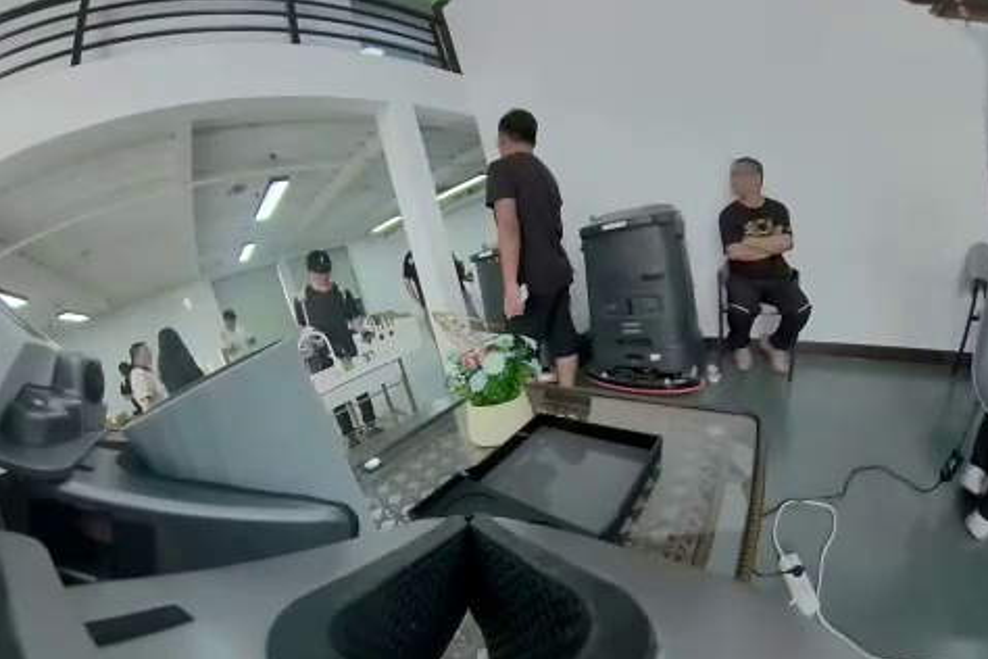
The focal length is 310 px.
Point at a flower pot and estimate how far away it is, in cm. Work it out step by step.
Position in the image: (490, 426)
Edge pixels: (468, 428), (531, 414)
Size in pixels = √((531 − 468)² + (428 − 414)²) = 65 px
Real size ≈ 11.6 cm
Distance from the camera = focal length × real size / size in pixels = 310 × 11.6 / 65 = 55.3 cm
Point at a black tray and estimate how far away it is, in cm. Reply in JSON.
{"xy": [528, 470], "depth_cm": 46.0}
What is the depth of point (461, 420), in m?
0.692
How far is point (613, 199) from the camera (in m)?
2.055
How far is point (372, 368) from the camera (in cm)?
211.0
